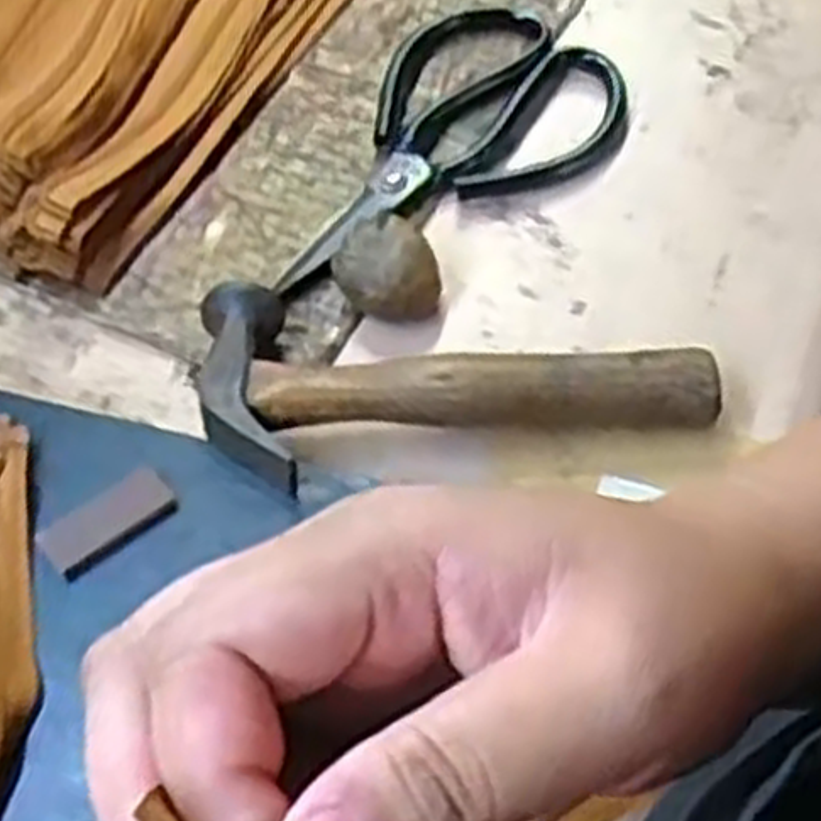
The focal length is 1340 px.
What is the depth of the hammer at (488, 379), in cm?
52.8
